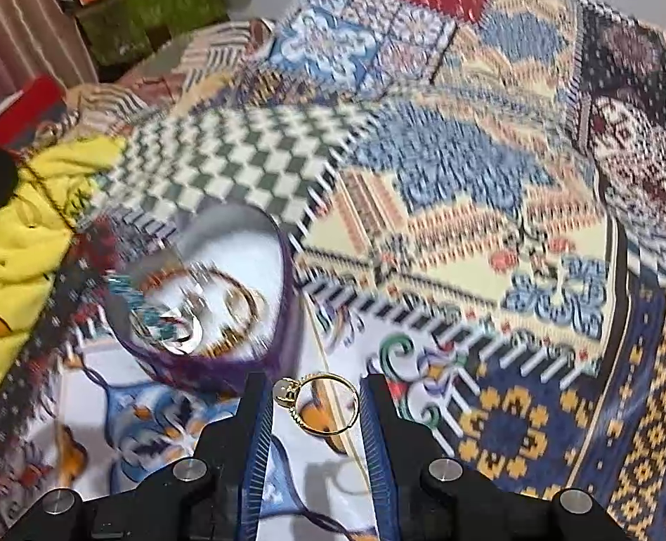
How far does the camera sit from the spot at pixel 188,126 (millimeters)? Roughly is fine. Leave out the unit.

354

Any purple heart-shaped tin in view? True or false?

True.

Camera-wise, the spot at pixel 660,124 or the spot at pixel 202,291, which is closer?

spot at pixel 202,291

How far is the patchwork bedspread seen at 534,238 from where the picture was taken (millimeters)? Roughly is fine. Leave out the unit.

215

